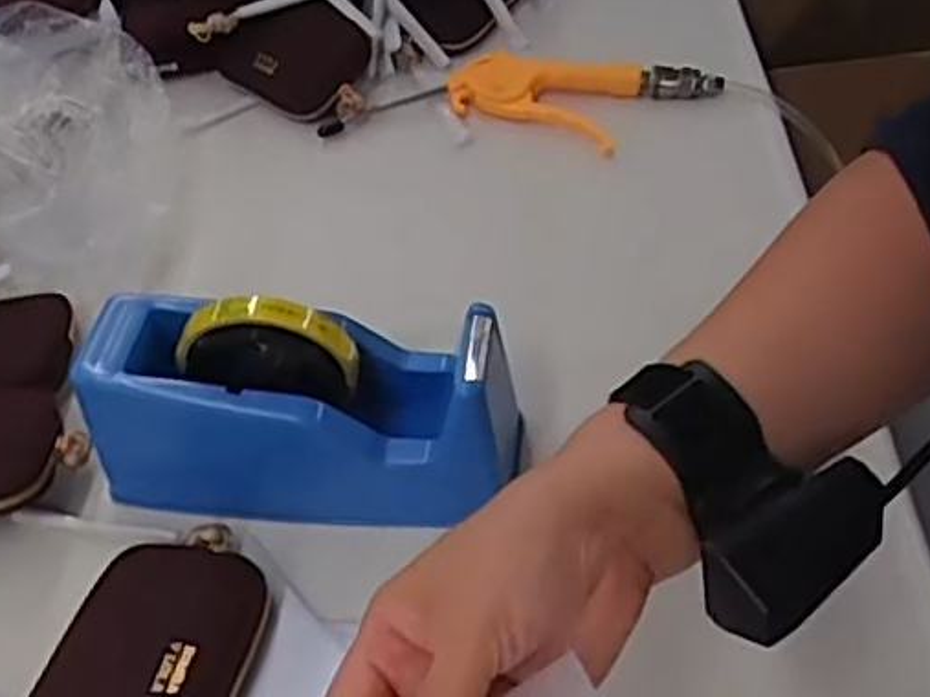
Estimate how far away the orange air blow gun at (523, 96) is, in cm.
73.5
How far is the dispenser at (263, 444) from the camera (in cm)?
49.2
